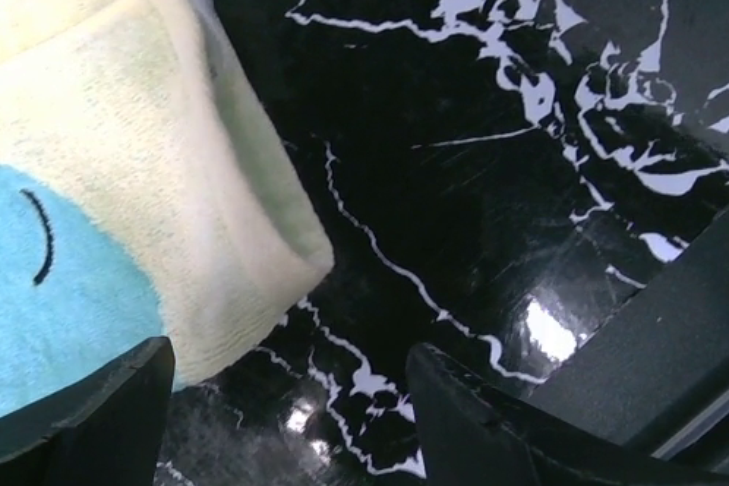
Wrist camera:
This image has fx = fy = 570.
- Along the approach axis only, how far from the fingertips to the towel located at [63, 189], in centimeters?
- ~5.1 cm
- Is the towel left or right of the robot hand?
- left
